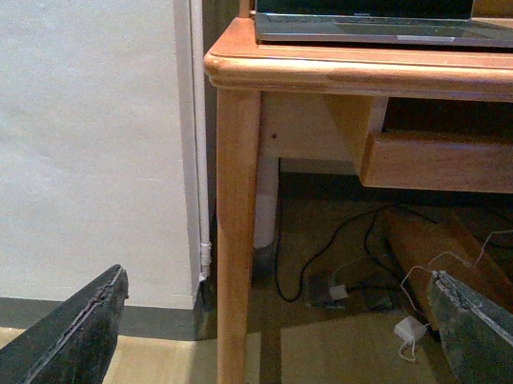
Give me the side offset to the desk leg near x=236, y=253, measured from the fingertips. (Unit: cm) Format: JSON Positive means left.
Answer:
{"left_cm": 1.6}
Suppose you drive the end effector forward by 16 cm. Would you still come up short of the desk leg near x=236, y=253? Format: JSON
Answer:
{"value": true}
